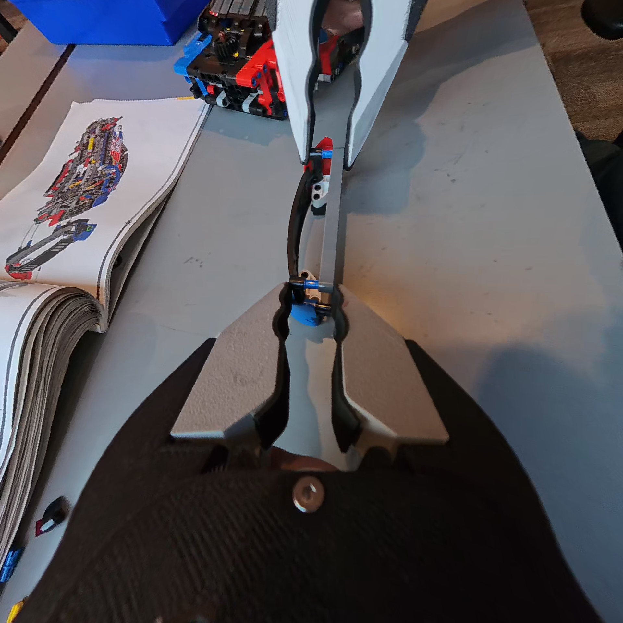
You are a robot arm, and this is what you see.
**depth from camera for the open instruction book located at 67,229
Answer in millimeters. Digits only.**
222

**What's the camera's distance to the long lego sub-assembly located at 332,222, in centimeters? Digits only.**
15.0

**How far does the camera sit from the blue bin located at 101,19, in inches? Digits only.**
13.6

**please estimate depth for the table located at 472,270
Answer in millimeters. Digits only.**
164

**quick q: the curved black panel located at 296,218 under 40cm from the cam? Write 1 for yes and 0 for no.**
1

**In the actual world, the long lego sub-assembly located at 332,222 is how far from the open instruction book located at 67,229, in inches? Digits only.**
9.1

